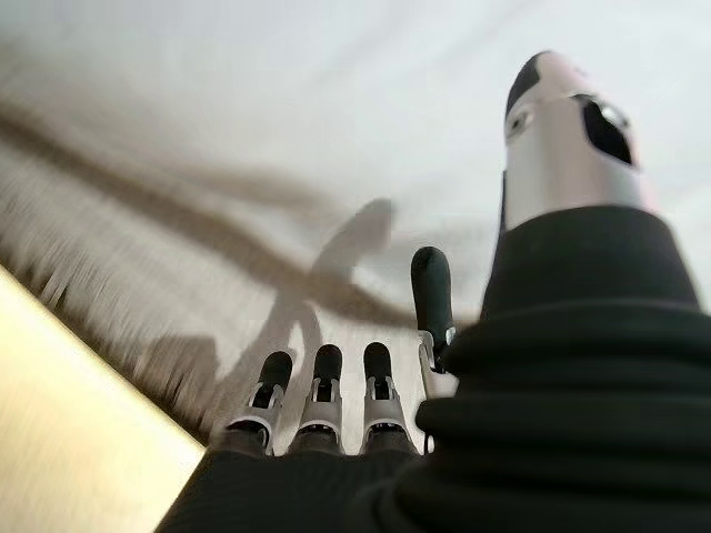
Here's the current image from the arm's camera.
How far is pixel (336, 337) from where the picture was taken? 21.9 centimeters
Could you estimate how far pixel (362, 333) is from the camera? 21.8 centimeters
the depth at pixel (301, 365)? 21.8 centimeters
